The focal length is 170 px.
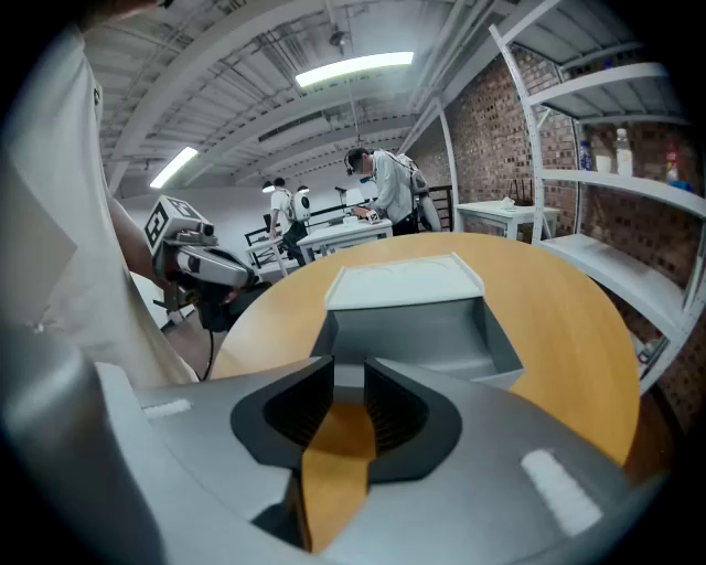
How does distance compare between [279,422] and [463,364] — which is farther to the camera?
[463,364]

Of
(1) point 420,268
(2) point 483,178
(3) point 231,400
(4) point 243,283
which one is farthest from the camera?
(2) point 483,178

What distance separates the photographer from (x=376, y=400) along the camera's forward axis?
85 millimetres

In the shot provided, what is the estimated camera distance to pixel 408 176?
3.287 feet

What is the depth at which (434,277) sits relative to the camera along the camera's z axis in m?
0.240

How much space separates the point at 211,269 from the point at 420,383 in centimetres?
19.9

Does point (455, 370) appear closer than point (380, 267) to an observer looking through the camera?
Yes

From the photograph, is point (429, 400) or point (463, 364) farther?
point (463, 364)

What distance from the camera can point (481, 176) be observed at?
48.15 inches

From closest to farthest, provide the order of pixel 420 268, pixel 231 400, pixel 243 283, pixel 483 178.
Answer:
pixel 231 400
pixel 243 283
pixel 420 268
pixel 483 178

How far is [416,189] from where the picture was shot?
1.034 meters

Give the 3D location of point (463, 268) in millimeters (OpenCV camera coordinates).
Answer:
(172, -22, 233)

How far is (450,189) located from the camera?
164.1 centimetres

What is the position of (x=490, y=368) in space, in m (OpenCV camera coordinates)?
(0.170, 0.107, 0.161)

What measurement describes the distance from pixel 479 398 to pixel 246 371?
29.5 cm

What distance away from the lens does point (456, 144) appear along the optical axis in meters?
1.335

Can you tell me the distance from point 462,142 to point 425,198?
3.468 feet

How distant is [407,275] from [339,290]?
11.4 centimetres

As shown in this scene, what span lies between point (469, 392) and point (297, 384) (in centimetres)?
7.3

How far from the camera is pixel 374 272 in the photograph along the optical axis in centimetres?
29.4

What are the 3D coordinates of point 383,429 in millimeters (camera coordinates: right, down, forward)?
(17, 86, 77)

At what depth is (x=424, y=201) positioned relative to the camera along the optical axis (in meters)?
1.078

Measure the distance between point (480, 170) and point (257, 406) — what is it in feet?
6.751
